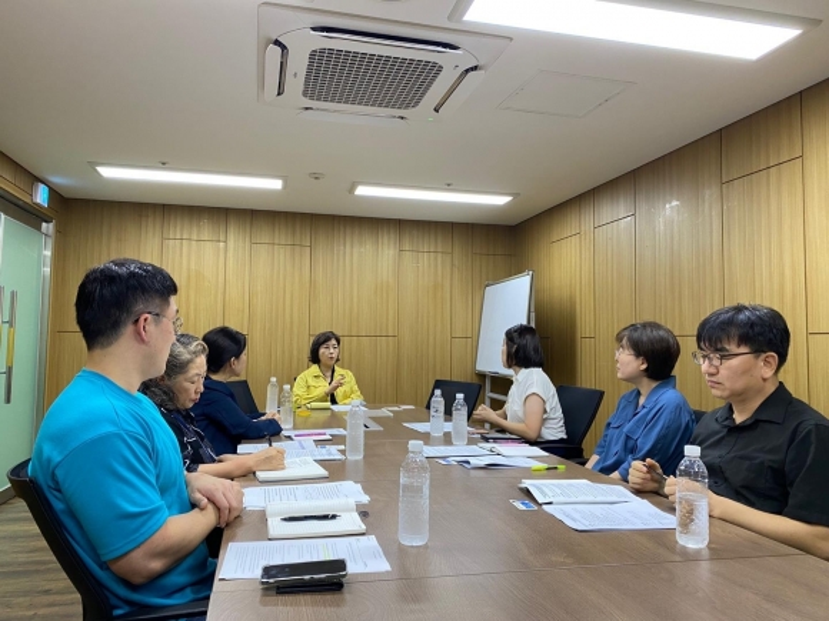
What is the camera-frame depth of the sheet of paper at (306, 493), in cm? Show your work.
Opposite edges: (243, 500), (367, 494)
Actual size across the line of sight ≈ 39.3 cm
Apparent size = √((367 − 243)² + (500 − 494)²) = 124 px
Focal length ≈ 590 px
Depth = focal length × actual size ÷ apparent size = 590 × 39.3 ÷ 124 = 187.0 cm
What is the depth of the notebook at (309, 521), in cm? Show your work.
Opposite edges: (266, 523), (360, 518)
Actual size across the line of sight ≈ 24.6 cm
Apparent size = √((360 − 266)² + (523 − 518)²) = 94 px
Depth = focal length × actual size ÷ apparent size = 590 × 24.6 ÷ 94 = 154.4 cm
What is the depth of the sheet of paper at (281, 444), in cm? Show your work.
Opposite edges: (237, 450), (315, 445)
Actual size across the line of sight ≈ 37.1 cm
Apparent size = √((315 − 237)² + (450 − 445)²) = 78 px
Depth = focal length × actual size ÷ apparent size = 590 × 37.1 ÷ 78 = 280.6 cm
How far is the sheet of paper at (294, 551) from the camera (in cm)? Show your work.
Opposite edges: (222, 561), (383, 554)
Actual size across the line of sight ≈ 36.8 cm
Apparent size = √((383 − 222)² + (561 − 554)²) = 161 px
Depth = focal length × actual size ÷ apparent size = 590 × 36.8 ÷ 161 = 134.9 cm
